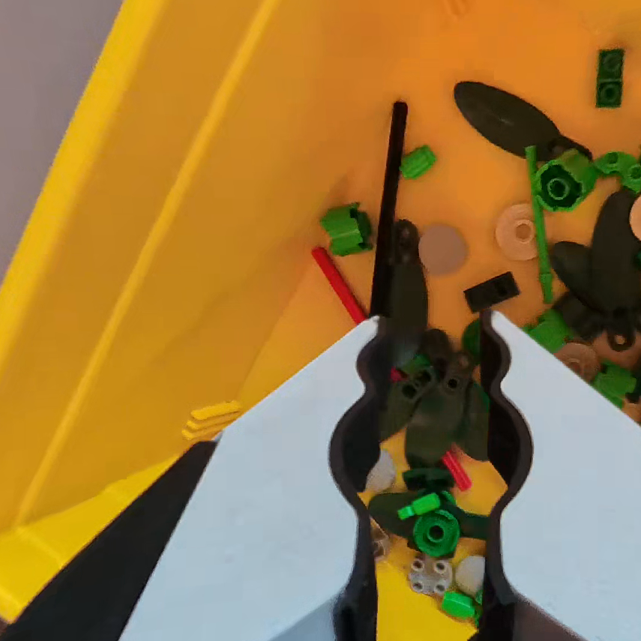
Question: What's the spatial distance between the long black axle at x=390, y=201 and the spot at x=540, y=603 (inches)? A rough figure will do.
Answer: about 6 inches

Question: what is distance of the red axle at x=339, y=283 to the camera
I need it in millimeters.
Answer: about 205 millimeters

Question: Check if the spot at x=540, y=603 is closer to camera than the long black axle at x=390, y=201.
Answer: yes

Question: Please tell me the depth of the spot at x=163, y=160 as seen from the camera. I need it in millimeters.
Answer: about 137 millimeters

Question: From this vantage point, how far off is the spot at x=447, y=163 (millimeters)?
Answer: about 194 millimeters

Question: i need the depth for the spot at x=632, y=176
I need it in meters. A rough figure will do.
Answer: about 0.17 meters

